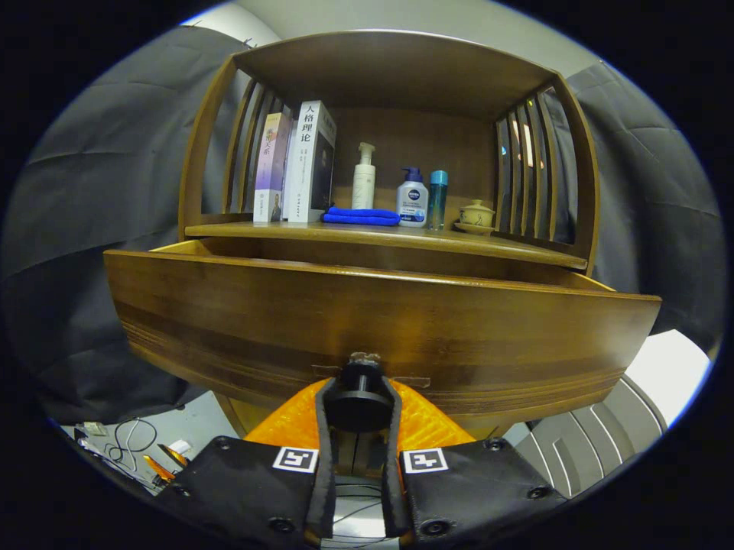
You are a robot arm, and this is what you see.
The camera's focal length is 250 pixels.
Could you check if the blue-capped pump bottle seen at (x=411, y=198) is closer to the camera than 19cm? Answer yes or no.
no
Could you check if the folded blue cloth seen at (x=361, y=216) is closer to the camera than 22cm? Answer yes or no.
no
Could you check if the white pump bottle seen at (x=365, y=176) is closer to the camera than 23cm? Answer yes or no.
no
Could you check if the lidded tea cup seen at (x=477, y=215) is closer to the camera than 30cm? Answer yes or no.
no
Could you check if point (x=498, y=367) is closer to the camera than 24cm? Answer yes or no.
yes
